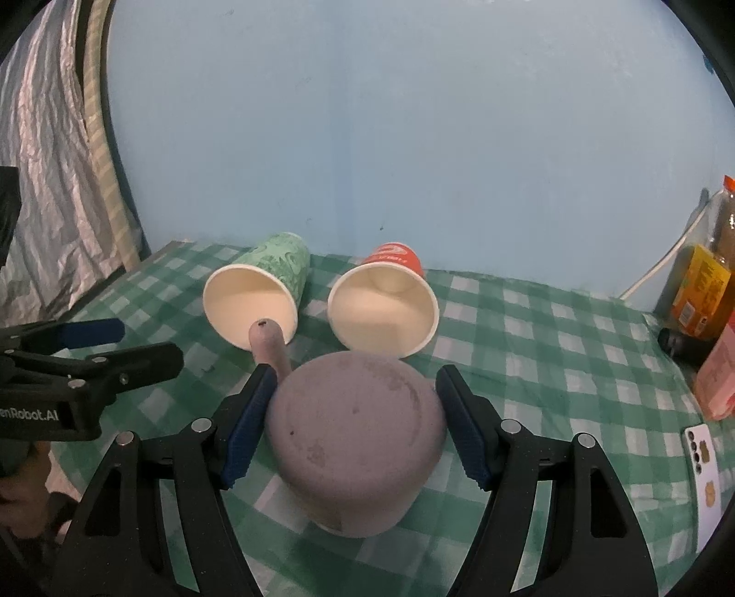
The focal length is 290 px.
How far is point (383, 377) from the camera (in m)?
0.107
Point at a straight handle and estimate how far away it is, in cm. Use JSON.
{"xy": [271, 344], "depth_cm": 13.3}
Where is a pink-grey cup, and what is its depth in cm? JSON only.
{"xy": [354, 441], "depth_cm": 8.6}
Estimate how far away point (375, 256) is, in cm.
25.1
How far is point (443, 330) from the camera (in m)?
0.272
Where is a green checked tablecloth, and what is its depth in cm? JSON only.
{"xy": [551, 349], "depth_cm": 24.2}
